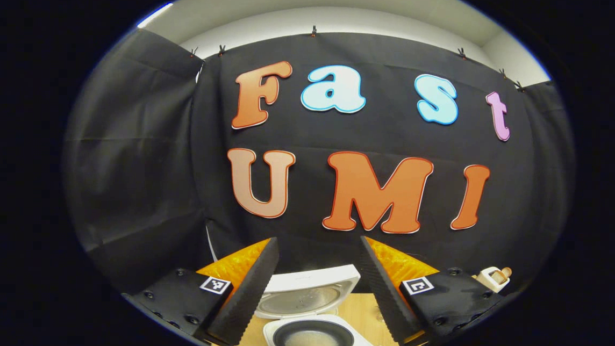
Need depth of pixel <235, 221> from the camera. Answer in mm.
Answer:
Approximately 792 millimeters
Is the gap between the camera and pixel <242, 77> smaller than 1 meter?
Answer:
Yes
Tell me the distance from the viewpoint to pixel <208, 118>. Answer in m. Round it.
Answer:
Approximately 0.71 meters
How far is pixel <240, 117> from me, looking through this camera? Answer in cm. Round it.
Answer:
Approximately 65 centimeters
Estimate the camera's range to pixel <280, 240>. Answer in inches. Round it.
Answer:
Approximately 26 inches
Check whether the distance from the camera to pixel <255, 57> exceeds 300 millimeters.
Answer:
Yes
